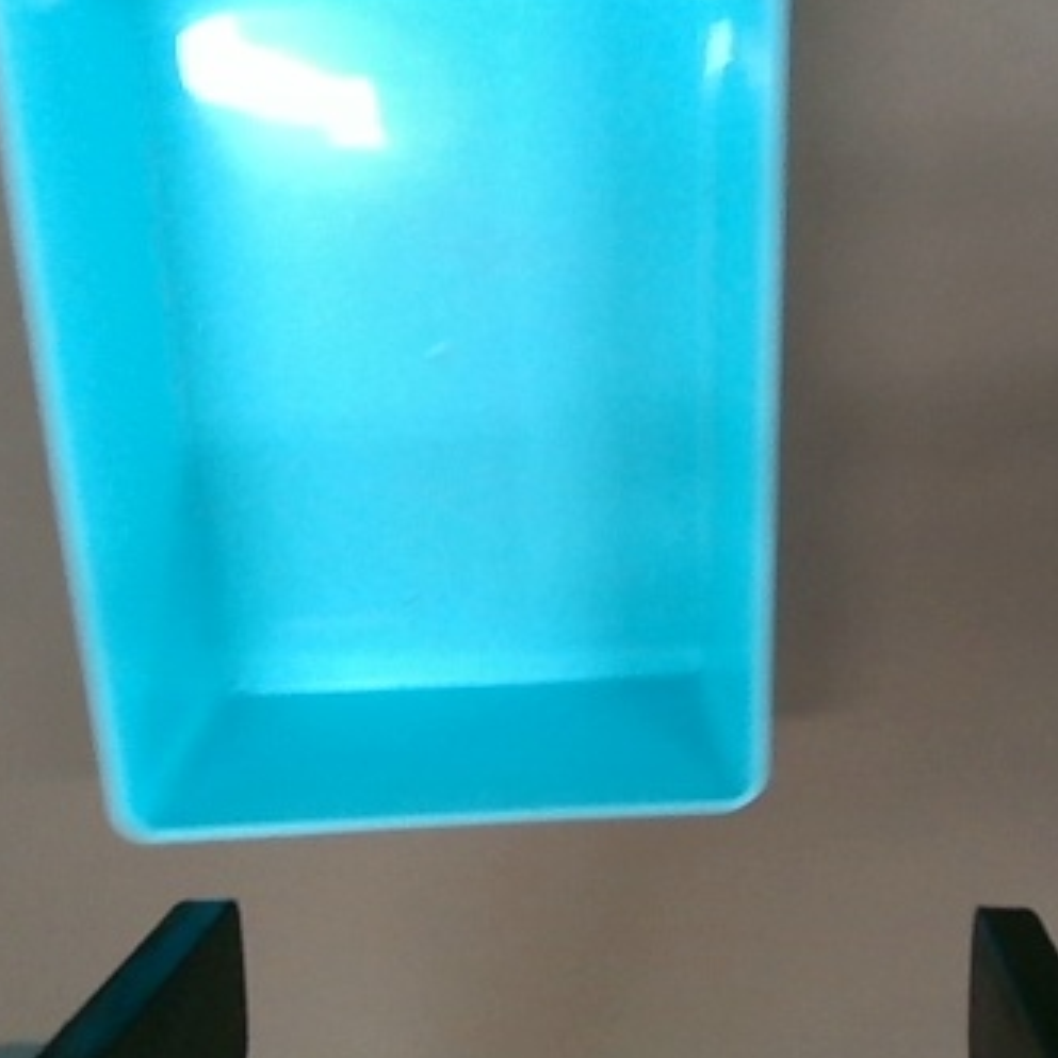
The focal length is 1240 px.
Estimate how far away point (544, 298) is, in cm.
50.8
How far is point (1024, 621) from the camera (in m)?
0.581
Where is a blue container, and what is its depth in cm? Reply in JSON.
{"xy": [394, 183], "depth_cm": 48.7}
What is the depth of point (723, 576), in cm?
51.7
